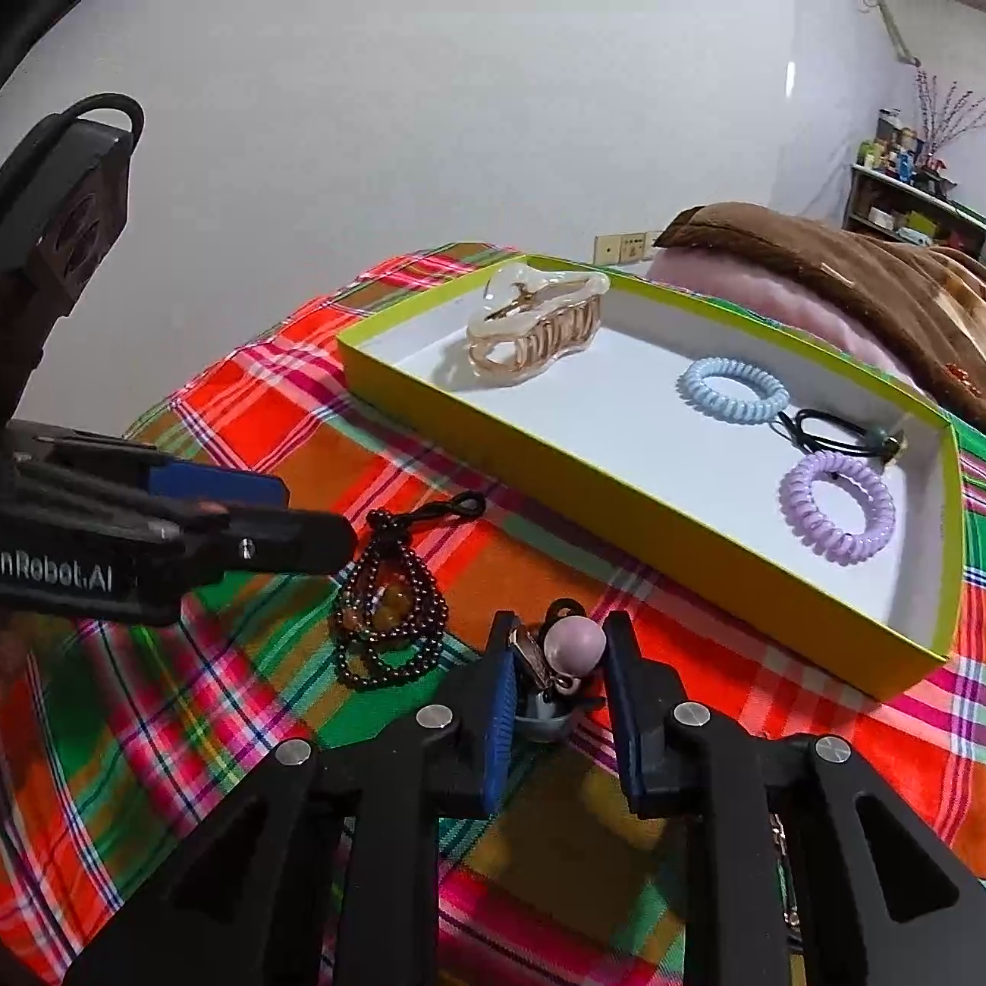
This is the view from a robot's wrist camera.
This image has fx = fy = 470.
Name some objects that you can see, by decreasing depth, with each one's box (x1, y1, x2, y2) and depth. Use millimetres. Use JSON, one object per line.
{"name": "pink pillow", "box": [647, 248, 915, 387], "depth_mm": 400}
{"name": "blue spiral hair tie", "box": [679, 357, 790, 424], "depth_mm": 213}
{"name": "clear hair claw clip", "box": [466, 264, 610, 384], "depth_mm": 202}
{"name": "black hair tie", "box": [777, 409, 906, 463], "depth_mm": 192}
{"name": "purple spiral hair tie", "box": [780, 451, 896, 564], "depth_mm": 152}
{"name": "black beaded bracelet", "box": [331, 491, 486, 691], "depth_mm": 140}

